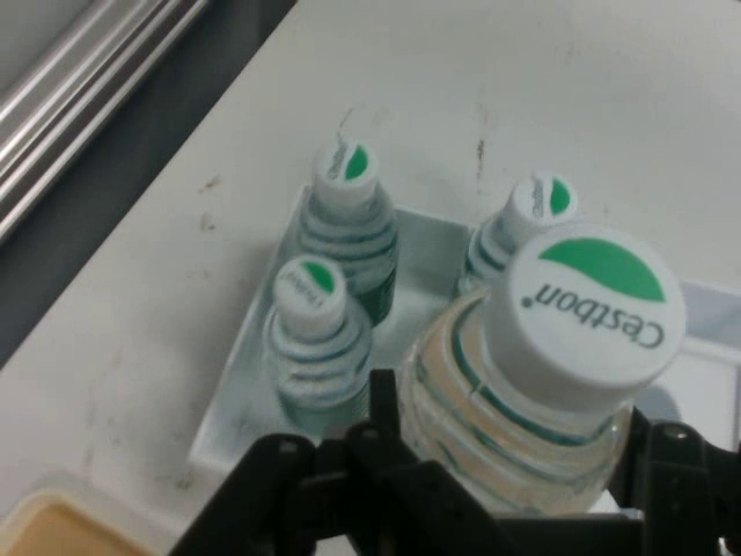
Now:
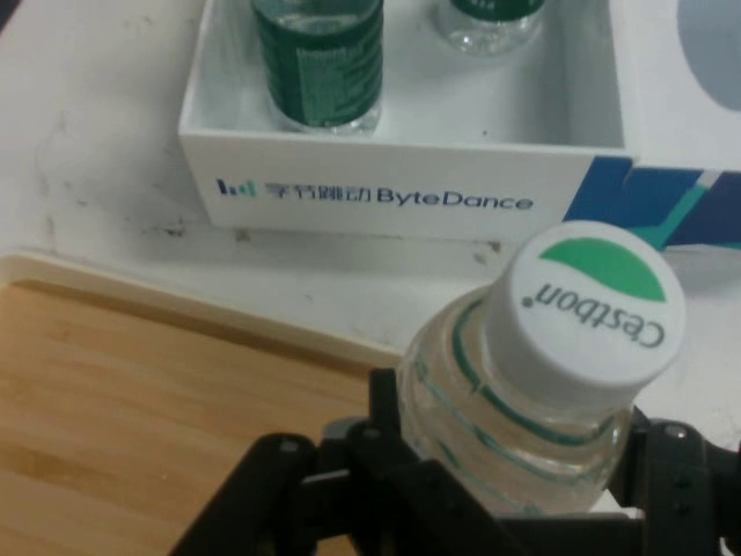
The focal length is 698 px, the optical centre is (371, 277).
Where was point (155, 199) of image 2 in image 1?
[174, 449]
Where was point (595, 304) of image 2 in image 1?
moved
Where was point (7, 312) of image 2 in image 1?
[41, 533]
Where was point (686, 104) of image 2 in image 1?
hidden
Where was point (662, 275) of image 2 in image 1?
moved
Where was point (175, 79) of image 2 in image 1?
[216, 334]
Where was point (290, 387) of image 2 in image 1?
out of view
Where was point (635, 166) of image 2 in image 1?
out of view
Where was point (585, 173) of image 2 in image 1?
out of view
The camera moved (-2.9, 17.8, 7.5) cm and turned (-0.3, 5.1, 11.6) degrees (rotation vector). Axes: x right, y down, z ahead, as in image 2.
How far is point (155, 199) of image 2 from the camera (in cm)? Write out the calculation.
Match in image 1: (174, 449)
Lens distortion: small
With the camera's turn undone = (174, 449) rotated by (0.3, -5.1, -11.6) degrees = (146, 493)
Parallax in y = 493 − 199 = 294 px
Pixels from centre = 493 − 277 = 216 px
Depth = (focal length × move down − pixels from centre × move ahead) / parallax = (698 × 17.8 − 216 × 7.5) / 294 = (12424.4 − 1620) / 294 = 10804.4 / 294 = 36.7 cm
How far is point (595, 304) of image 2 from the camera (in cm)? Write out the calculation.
Match in image 1: it moved, so can't triangulate
Depth ≈ 12.4 cm
